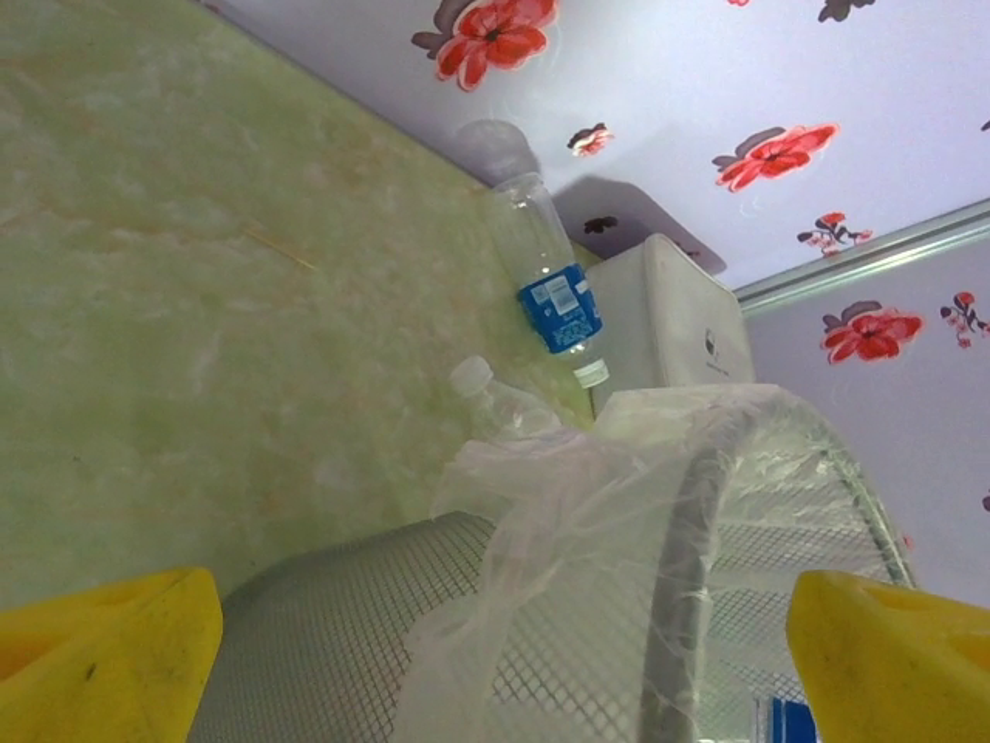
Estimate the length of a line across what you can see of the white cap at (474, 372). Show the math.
True size ≈ 3.3 cm
Edges: (454, 390), (487, 363)
Size in pixels = √((487 - 454)² + (390 - 363)²) = 43 px
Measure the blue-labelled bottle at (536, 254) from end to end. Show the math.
True size ≈ 20.8 cm
Edges: (506, 182), (593, 385)
Size in pixels = √((593 - 506)² + (385 - 182)²) = 221 px
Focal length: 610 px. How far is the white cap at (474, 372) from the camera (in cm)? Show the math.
Depth = focal length × true size / size in pixels = 610 × 3.3 / 43 = 46.8 cm
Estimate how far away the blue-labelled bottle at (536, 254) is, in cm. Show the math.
Depth = focal length × true size / size in pixels = 610 × 20.8 / 221 = 57.4 cm
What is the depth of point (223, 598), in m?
0.318
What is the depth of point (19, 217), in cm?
29.6
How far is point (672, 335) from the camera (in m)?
0.620
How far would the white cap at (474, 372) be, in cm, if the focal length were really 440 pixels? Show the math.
Depth = focal length × true size / size in pixels = 440 × 3.3 / 43 = 33.8 cm
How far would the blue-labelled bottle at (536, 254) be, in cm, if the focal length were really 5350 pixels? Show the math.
Depth = focal length × true size / size in pixels = 5350 × 20.8 / 221 = 503.5 cm
